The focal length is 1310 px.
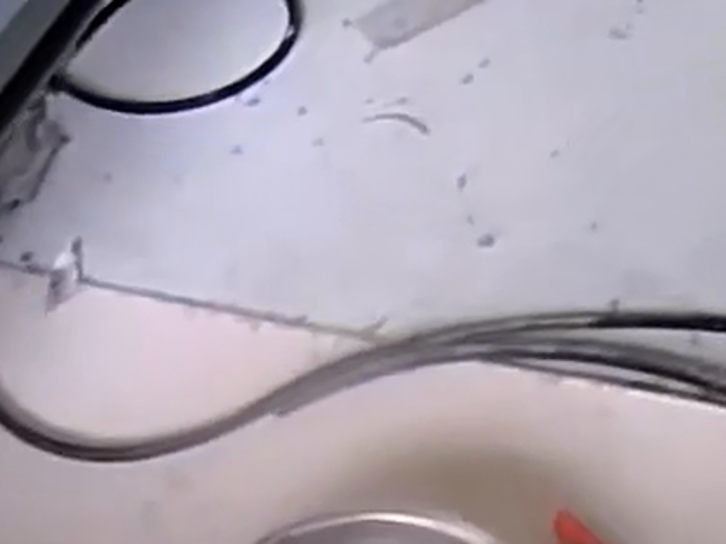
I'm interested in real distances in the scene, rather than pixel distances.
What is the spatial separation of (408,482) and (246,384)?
0.115 metres

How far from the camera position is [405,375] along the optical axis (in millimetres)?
772

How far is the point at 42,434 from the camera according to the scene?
0.755 meters

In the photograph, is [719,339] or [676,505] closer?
[676,505]

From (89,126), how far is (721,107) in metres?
0.447

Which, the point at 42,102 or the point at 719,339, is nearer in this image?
the point at 719,339

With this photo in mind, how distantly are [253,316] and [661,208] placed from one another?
0.272 metres

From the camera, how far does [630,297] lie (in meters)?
0.812

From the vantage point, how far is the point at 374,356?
78.8 cm

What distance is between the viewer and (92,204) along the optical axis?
883mm

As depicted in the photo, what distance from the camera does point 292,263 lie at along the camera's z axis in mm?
843

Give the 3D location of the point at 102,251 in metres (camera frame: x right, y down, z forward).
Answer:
(-0.173, -0.014, 0.856)

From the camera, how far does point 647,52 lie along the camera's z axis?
97.6 centimetres

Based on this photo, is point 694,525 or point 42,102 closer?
point 694,525

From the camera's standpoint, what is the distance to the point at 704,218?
0.850 m

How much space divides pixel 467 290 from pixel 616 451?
0.491ft

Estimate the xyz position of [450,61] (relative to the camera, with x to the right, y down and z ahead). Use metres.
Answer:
(0.063, -0.156, 0.961)

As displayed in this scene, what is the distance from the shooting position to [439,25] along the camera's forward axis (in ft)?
3.214

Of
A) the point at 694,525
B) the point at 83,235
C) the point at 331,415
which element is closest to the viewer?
the point at 694,525

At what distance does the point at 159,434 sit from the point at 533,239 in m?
0.270

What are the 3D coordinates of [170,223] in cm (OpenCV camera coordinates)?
(-13.0, -3.3, 87.1)

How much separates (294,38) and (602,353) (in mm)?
361

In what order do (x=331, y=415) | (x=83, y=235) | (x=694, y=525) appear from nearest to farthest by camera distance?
(x=694, y=525) < (x=331, y=415) < (x=83, y=235)
